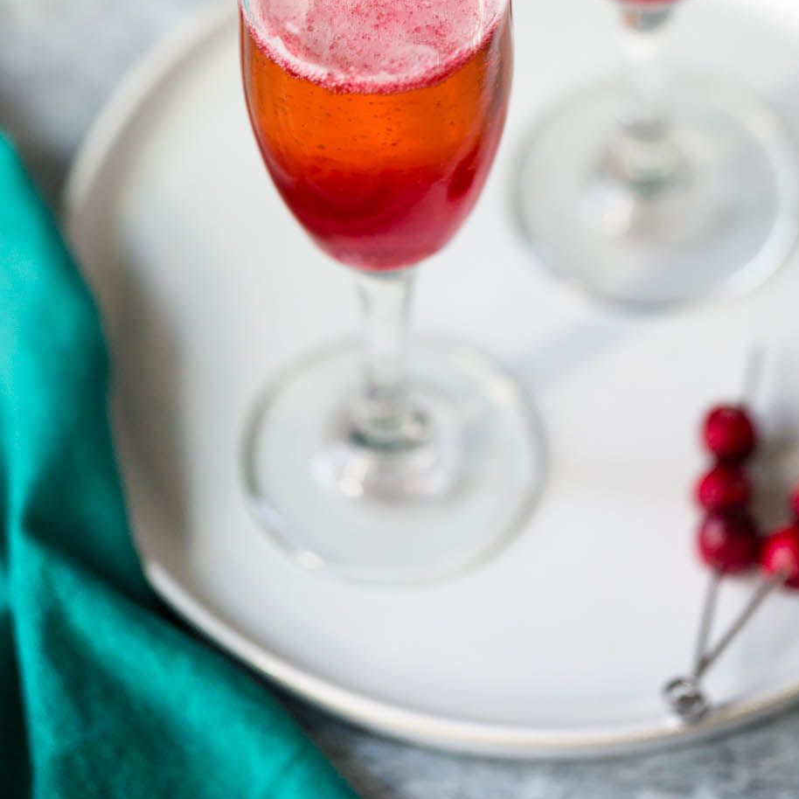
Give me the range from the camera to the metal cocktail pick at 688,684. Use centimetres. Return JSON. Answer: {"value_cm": 66.5}
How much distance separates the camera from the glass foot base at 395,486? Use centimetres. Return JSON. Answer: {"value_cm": 72.2}
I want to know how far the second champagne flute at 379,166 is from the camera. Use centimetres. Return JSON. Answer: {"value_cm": 60.4}
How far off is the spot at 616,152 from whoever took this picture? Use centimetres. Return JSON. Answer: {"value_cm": 79.4}
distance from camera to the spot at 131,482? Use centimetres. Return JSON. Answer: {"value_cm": 70.7}
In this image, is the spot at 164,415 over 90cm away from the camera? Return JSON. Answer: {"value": false}
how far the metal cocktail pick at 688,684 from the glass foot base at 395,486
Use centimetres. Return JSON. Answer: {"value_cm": 9.6}
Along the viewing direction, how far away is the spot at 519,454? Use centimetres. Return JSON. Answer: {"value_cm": 72.0}
